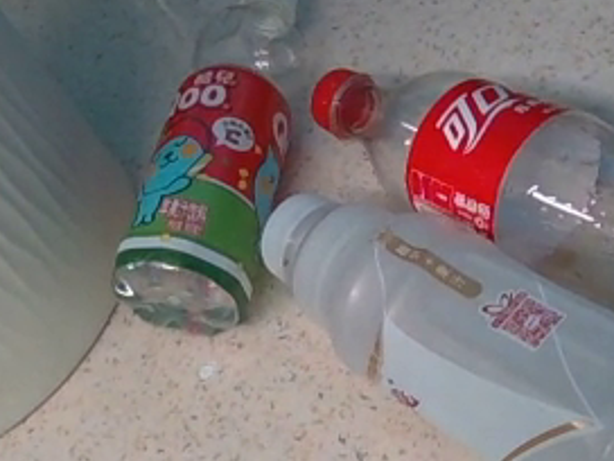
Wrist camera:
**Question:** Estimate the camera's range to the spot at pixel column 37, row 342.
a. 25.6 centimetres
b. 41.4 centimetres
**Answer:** b

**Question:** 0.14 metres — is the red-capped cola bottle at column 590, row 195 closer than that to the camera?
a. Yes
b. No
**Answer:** b

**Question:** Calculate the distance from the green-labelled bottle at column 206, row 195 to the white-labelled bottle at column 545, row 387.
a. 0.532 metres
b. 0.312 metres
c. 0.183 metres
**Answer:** c

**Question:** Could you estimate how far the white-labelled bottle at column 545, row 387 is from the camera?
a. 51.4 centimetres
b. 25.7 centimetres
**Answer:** b

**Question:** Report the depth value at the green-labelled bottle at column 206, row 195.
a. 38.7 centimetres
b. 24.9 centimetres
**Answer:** a

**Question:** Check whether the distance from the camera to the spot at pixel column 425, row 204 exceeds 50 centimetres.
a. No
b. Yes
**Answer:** a

